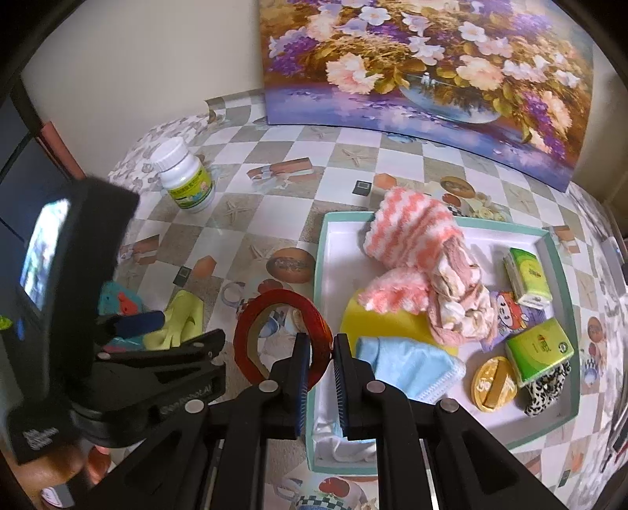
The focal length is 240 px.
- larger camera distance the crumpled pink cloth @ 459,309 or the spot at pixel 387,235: the spot at pixel 387,235
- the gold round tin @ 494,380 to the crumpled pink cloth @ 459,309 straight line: 3.6 inches
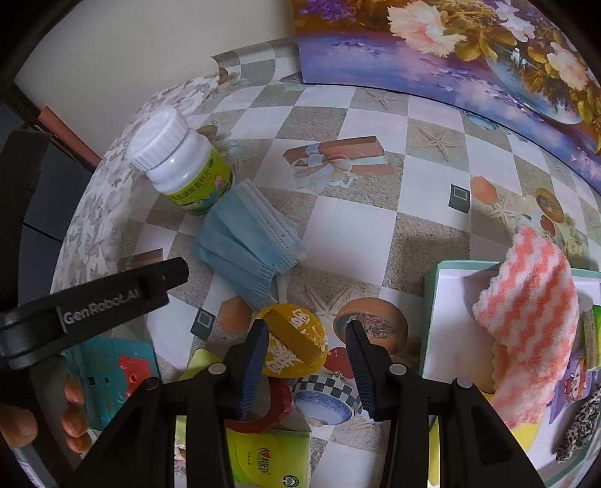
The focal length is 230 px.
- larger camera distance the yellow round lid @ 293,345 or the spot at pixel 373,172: the spot at pixel 373,172
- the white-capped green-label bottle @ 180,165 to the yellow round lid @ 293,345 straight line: 5.8 inches
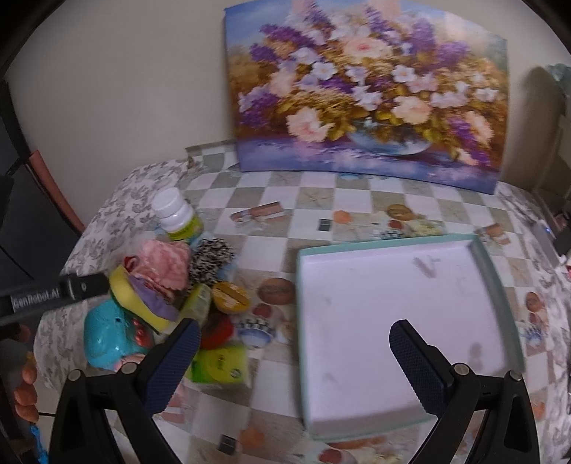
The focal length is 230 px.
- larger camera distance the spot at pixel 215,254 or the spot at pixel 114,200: the spot at pixel 114,200
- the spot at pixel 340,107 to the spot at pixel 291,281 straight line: 12.7 inches
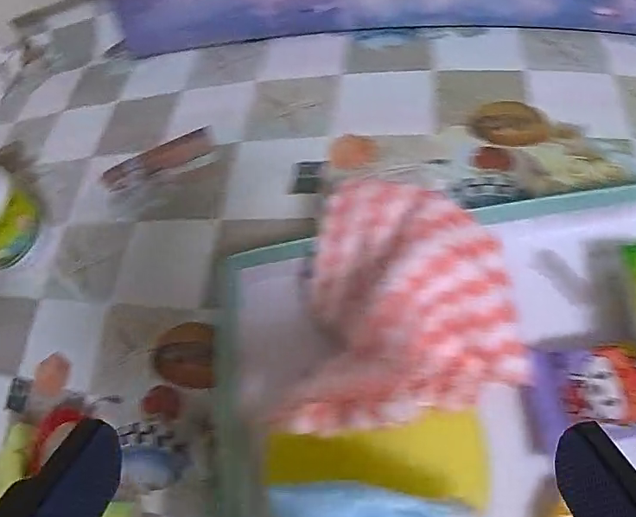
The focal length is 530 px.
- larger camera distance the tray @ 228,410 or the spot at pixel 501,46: the spot at pixel 501,46
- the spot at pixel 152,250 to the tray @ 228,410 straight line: 5.5 inches
